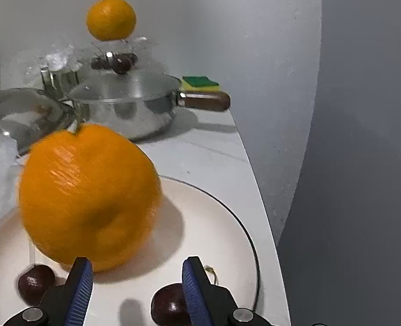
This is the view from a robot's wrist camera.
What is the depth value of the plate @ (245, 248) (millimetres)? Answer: 159 mm, roughly.
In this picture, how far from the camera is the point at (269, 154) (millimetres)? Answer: Close to 731 mm.
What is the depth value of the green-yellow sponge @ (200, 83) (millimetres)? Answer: About 567 mm from the camera.
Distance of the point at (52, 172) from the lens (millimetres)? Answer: About 125 mm from the camera.
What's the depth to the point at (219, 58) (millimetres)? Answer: 609 mm or so.
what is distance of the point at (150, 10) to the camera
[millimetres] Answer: About 547 mm from the camera.
